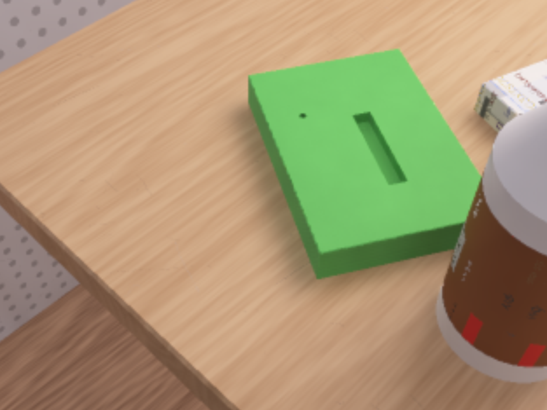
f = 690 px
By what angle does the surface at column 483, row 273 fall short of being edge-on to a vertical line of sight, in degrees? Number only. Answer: 0
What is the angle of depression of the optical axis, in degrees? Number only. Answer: 49
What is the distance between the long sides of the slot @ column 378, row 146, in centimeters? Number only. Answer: 1.1
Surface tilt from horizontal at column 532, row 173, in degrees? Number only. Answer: 56
